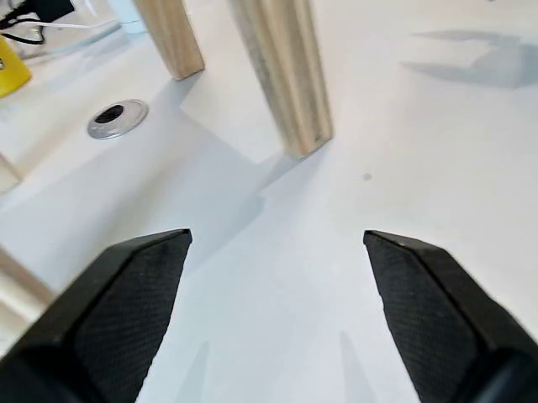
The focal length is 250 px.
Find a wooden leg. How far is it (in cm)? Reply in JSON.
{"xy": [275, 27], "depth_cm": 13.5}
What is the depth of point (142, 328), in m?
0.07
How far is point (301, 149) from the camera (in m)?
0.19
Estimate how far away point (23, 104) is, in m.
0.34
